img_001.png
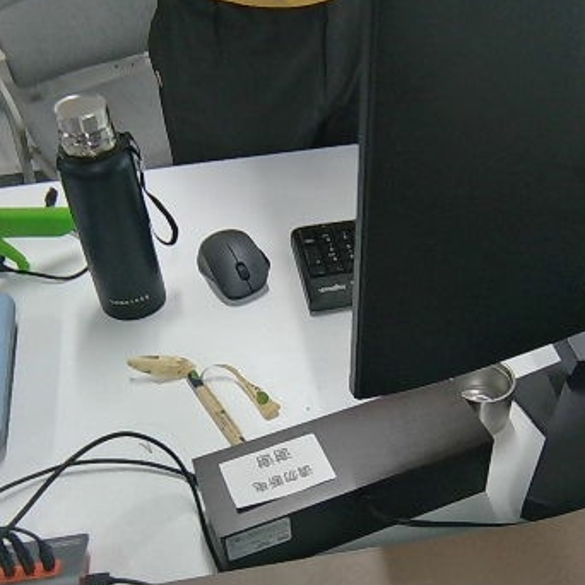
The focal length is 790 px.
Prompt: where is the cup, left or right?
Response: right

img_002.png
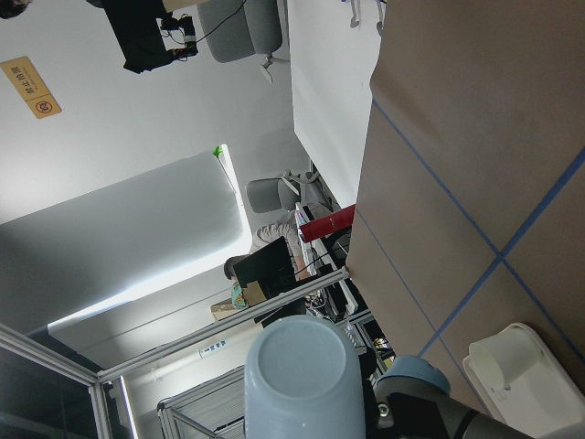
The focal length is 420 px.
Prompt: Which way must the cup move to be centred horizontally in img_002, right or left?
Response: left

